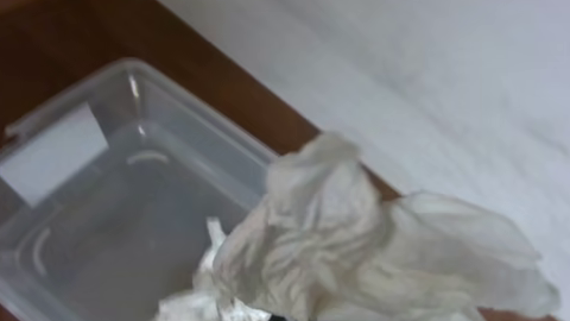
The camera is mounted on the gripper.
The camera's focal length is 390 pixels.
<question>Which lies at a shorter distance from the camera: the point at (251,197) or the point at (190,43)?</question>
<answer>point at (251,197)</answer>
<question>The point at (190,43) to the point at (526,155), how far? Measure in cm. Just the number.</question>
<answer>39.2</answer>
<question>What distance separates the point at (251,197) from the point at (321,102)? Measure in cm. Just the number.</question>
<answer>13.3</answer>
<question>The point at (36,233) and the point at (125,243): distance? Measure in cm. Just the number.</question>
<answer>7.5</answer>
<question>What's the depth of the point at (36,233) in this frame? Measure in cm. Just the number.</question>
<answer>34.6</answer>
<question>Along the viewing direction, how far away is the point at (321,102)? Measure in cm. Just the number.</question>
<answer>43.4</answer>
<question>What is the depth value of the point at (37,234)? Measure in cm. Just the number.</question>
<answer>34.6</answer>
